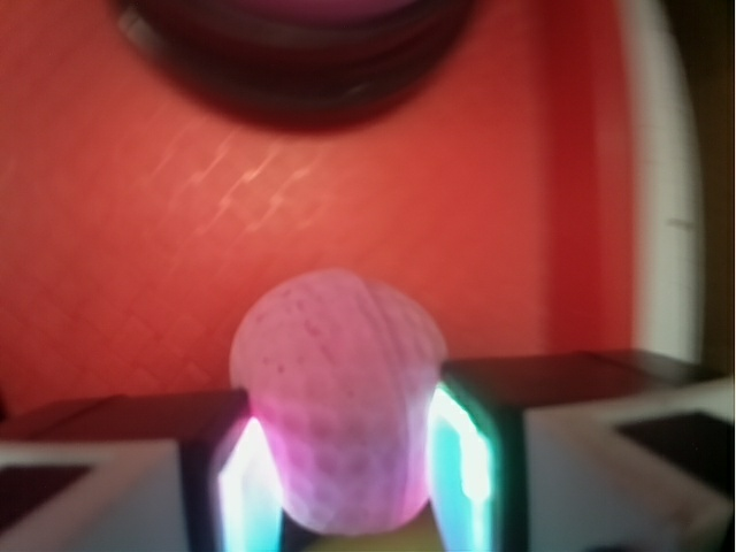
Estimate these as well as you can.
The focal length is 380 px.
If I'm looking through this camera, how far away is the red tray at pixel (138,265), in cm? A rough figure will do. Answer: approximately 9 centimetres
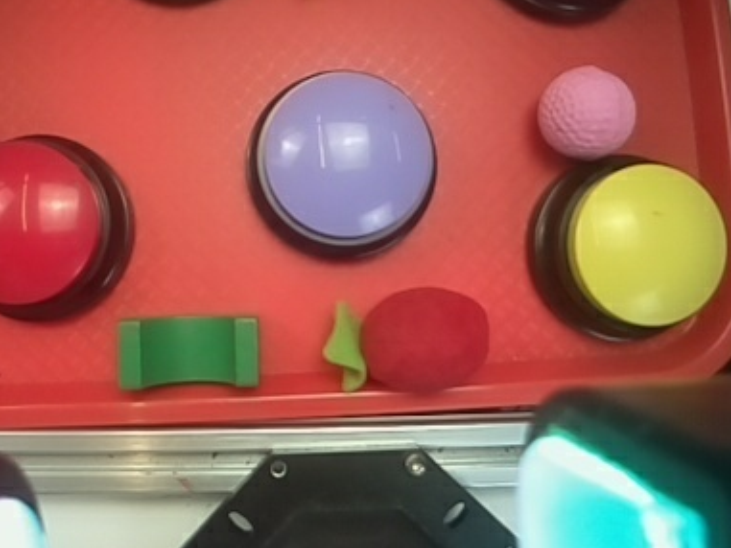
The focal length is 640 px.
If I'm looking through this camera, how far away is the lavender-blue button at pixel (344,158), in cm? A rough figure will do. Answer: approximately 30 centimetres
